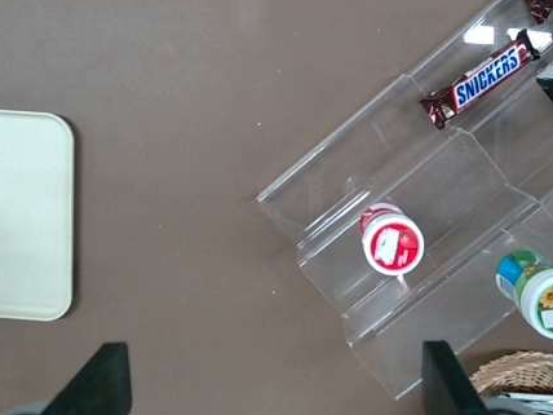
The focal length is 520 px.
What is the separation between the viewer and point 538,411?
0.581 metres

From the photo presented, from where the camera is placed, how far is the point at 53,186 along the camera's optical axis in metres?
0.627

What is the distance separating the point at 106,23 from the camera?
58.7 centimetres

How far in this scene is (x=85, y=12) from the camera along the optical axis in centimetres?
58.7

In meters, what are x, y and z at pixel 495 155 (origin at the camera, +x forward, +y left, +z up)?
(0.572, -0.252, 0.059)

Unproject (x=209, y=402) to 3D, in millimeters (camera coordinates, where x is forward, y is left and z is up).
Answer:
(666, 81, -241)

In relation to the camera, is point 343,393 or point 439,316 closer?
point 439,316

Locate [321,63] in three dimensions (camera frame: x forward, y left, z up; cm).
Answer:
(57.3, -5.1, 16.4)

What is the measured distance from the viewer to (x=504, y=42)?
54.3 cm

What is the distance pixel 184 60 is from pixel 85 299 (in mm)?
314

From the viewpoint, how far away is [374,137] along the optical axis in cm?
58.2

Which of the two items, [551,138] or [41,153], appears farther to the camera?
[41,153]

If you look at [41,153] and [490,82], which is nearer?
[490,82]

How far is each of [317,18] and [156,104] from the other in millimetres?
209

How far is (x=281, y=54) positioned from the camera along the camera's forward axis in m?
0.574

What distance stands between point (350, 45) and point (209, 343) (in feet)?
1.293

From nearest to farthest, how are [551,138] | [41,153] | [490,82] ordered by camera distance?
[490,82]
[551,138]
[41,153]

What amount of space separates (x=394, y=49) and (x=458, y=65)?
0.073 meters

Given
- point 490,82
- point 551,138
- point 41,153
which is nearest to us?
point 490,82

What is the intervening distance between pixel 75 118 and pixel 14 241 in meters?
0.168

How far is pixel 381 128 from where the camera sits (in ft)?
1.900

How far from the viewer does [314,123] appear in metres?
0.586

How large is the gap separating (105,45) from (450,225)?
449 mm
